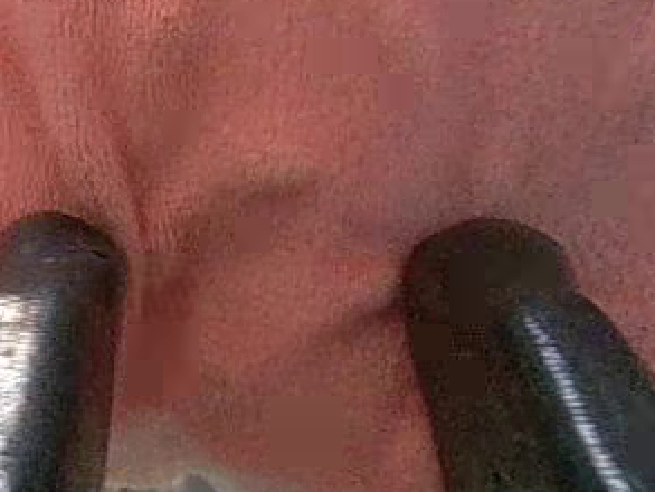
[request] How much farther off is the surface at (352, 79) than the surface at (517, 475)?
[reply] About 0.02 m.
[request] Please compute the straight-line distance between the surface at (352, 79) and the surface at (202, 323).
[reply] About 0.03 m.
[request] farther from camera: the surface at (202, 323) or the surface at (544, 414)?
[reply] The surface at (202, 323).
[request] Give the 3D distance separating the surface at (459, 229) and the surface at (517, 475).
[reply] About 0.03 m.
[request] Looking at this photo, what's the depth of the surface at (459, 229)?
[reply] About 0.10 m.
